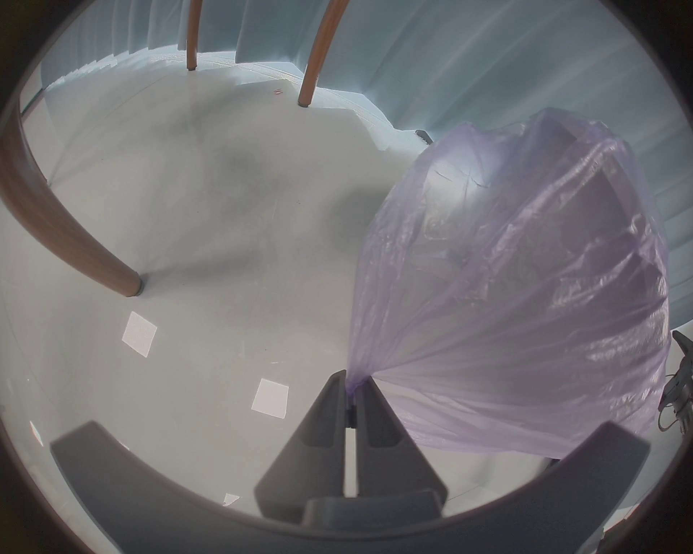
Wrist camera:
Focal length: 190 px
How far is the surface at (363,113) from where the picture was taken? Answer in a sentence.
Seen from the camera, the surface at (363,113) lies at a depth of 13.6 in.
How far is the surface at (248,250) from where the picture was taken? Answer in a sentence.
Seen from the camera, the surface at (248,250) lies at a depth of 7.4 in.
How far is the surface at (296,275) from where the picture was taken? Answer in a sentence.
Seen from the camera, the surface at (296,275) lies at a depth of 8.0 in.
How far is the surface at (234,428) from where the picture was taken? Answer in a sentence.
Seen from the camera, the surface at (234,428) lies at a depth of 5.4 in.
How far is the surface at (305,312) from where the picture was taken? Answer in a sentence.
Seen from the camera, the surface at (305,312) lies at a depth of 7.9 in.
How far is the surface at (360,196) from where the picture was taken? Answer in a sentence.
Seen from the camera, the surface at (360,196) lies at a depth of 10.6 in.
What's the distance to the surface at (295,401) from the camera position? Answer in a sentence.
From where the picture was taken, the surface at (295,401) is about 6.7 in away.
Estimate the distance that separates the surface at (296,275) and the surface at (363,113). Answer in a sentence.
The surface at (296,275) and the surface at (363,113) sit about 16.2 in from each other.
